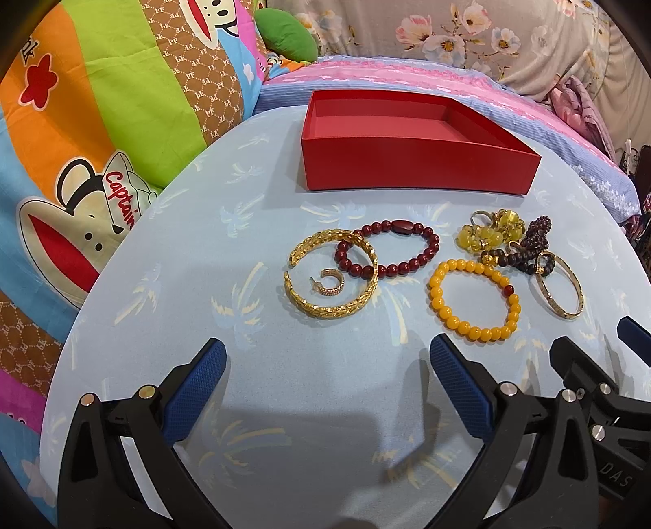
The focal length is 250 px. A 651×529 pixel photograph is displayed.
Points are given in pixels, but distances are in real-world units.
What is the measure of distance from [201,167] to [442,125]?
371 millimetres

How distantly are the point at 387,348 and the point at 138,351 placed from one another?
0.153 metres

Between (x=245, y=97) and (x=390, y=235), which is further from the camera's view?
(x=245, y=97)

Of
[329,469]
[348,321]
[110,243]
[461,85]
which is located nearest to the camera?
[329,469]

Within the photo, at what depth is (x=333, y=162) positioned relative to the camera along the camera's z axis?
7.51 inches

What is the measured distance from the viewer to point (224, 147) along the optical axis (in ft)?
1.007

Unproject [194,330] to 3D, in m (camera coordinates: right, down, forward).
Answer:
(-0.079, 0.039, 0.132)

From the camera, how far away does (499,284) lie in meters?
0.139

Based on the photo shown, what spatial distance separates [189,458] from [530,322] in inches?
8.36

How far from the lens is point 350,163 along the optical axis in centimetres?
19.1

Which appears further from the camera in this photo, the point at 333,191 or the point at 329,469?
the point at 333,191

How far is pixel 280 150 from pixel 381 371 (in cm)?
26.6

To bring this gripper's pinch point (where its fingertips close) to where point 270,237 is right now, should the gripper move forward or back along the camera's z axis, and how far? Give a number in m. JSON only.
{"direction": "forward", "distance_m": 0.049}

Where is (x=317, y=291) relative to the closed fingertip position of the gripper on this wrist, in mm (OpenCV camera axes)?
(-5, -19, 16)

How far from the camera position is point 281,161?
0.845ft

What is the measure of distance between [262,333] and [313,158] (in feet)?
0.449

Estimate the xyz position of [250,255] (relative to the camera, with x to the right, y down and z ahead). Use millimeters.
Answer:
(-52, -6, 168)

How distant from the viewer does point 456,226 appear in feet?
0.583

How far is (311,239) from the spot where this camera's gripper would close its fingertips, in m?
0.063

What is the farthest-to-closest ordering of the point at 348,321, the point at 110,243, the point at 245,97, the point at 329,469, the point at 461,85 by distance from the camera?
1. the point at 461,85
2. the point at 245,97
3. the point at 110,243
4. the point at 348,321
5. the point at 329,469

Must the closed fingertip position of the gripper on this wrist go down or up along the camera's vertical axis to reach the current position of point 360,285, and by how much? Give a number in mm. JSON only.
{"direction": "up", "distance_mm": 22}

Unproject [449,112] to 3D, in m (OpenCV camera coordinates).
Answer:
(0.214, -0.263, 0.335)

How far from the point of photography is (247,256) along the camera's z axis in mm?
168

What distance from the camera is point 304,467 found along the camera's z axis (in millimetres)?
84

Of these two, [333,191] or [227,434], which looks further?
[333,191]

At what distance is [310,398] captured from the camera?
0.107 m

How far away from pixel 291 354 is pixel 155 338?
0.090 metres
